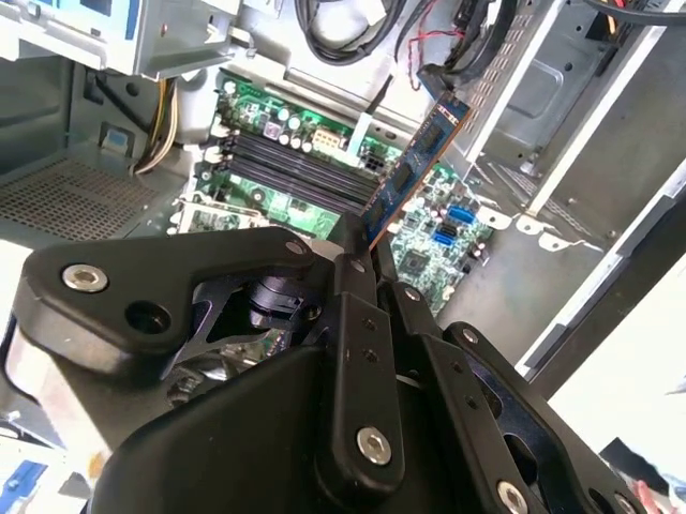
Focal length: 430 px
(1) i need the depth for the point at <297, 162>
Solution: I'd say 331 millimeters.
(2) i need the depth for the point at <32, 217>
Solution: I'd say 240 millimeters.
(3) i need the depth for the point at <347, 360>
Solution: I'd say 78 millimeters.
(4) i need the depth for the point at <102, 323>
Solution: I'd say 64 millimeters.
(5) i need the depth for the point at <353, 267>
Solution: I'd say 121 millimeters.
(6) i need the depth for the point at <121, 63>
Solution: I'd say 172 millimeters.
